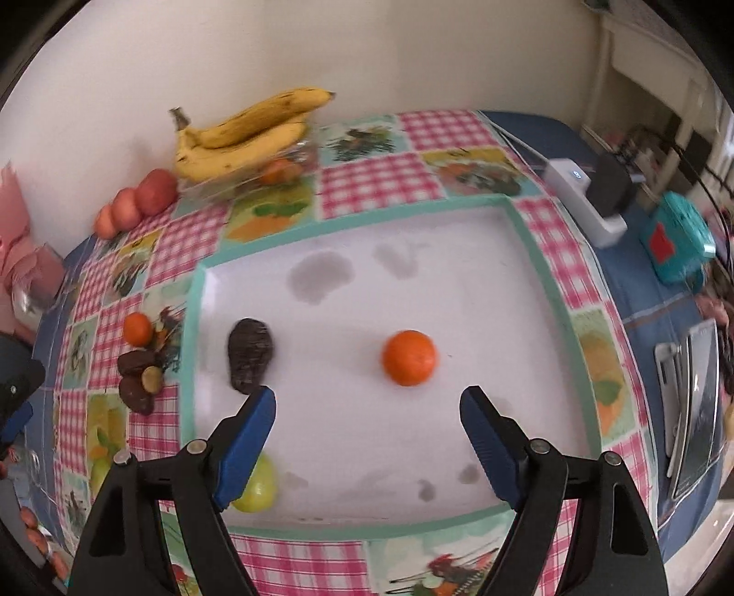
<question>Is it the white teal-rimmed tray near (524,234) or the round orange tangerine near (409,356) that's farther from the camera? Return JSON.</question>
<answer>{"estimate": "white teal-rimmed tray"}</answer>
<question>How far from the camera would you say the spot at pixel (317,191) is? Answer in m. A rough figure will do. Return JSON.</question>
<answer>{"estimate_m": 0.29}</answer>
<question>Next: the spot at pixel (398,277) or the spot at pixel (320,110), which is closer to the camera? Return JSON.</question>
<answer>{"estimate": "spot at pixel (398,277)"}</answer>
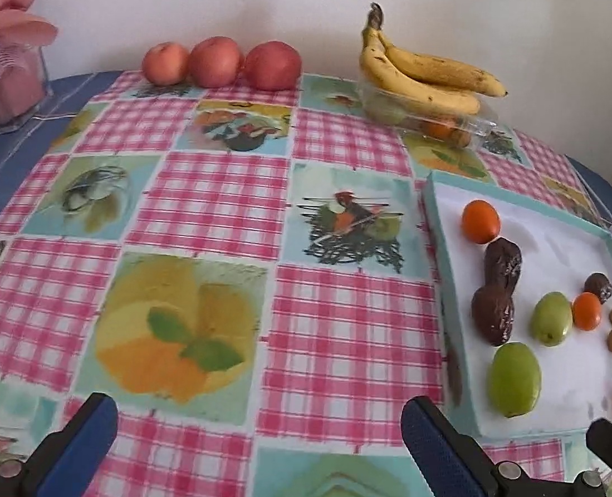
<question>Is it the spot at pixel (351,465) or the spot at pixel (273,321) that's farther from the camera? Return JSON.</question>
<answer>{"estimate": "spot at pixel (273,321)"}</answer>
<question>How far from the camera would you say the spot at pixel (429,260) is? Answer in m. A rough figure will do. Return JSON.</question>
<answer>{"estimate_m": 0.28}</answer>
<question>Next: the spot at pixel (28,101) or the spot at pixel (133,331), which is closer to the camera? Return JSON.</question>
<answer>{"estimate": "spot at pixel (133,331)"}</answer>
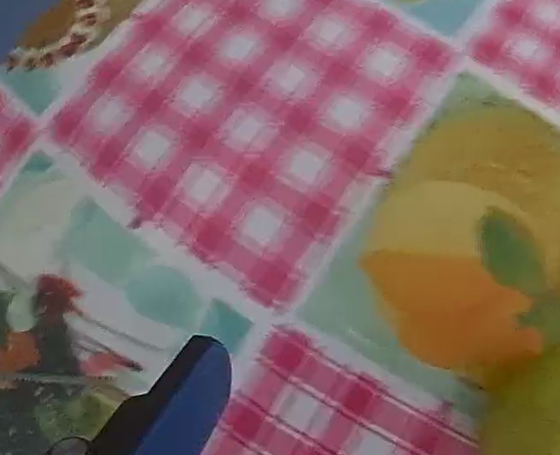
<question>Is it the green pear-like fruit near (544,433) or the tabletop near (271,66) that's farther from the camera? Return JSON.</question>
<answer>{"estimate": "tabletop"}</answer>
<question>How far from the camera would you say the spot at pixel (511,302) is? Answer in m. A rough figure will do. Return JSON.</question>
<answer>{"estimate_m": 0.17}</answer>
